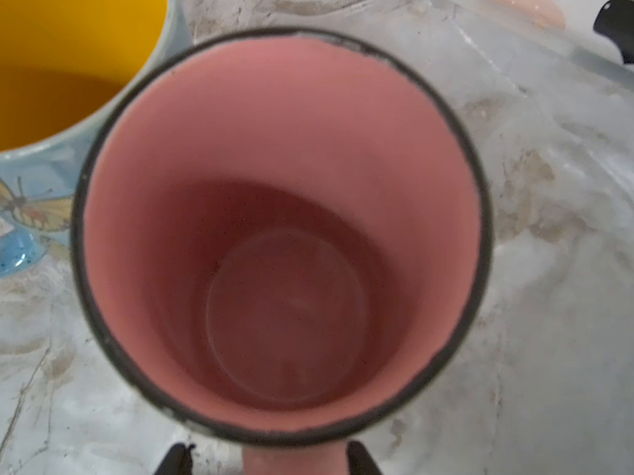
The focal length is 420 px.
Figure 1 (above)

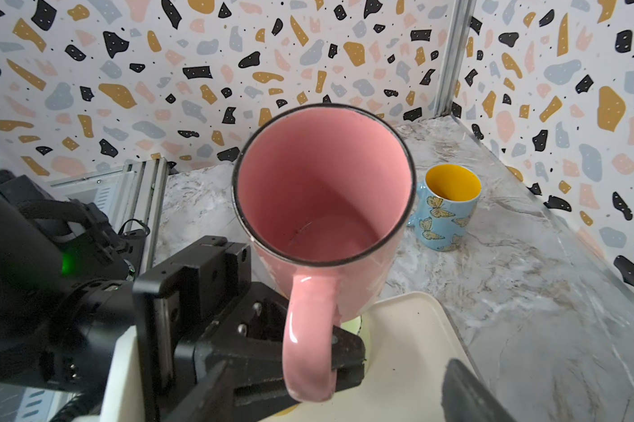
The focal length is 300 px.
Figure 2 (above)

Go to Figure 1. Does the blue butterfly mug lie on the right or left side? left
